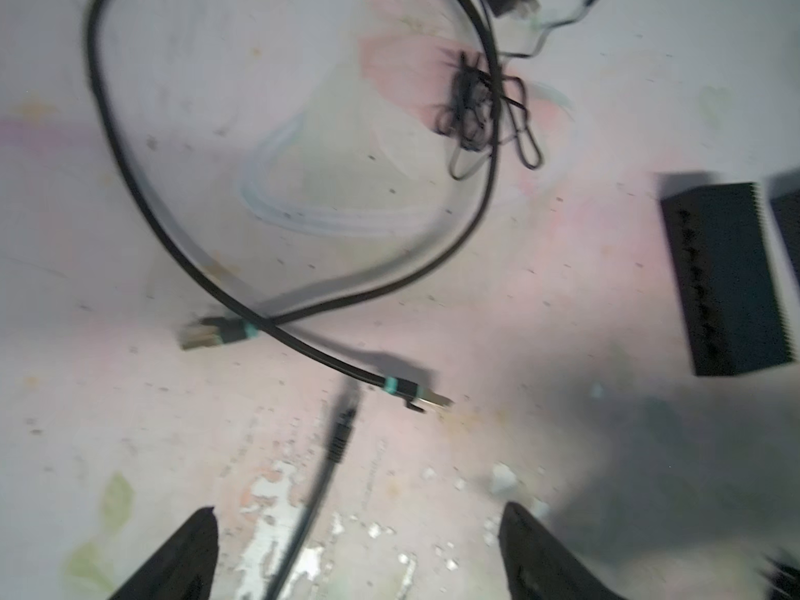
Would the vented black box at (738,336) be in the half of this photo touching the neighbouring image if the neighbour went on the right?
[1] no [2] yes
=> 2
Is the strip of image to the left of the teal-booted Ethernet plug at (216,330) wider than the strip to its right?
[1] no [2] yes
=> 1
